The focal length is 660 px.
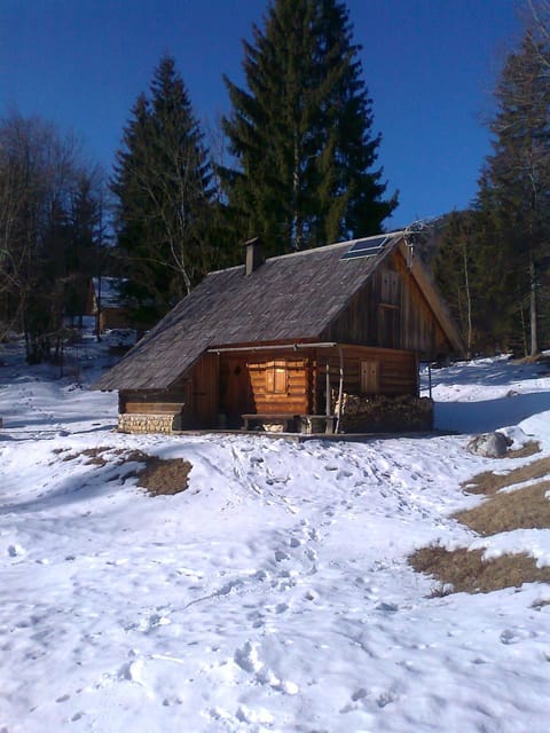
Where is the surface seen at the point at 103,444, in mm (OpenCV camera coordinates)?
(-4115, 1885, 15930)

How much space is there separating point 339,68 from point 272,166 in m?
5.34

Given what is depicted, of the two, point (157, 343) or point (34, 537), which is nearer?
point (34, 537)

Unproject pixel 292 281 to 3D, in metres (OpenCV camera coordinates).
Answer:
(0.54, -2.60, 20.17)

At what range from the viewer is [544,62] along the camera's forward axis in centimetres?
1866

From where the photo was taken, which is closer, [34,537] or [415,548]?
[415,548]

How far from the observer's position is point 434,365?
35.4 meters

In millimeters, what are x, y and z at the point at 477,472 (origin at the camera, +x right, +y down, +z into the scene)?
(4067, 2131, 13336)

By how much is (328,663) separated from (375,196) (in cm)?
2789

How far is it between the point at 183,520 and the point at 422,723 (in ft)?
25.0

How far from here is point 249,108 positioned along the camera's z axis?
31188mm

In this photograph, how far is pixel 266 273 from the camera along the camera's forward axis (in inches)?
875

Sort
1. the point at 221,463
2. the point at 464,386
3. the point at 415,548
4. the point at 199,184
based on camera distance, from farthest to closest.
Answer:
the point at 199,184
the point at 464,386
the point at 221,463
the point at 415,548

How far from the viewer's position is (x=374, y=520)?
10.3 m

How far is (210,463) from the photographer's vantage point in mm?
13570

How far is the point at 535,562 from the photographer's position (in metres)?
6.93

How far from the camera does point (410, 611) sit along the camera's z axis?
646 cm

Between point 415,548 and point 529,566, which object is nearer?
point 529,566

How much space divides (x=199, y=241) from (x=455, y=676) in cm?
2858

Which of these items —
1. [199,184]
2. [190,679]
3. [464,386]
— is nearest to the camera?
[190,679]

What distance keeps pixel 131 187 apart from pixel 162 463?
25389mm

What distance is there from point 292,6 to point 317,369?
2140 cm

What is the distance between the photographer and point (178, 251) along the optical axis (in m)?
33.6
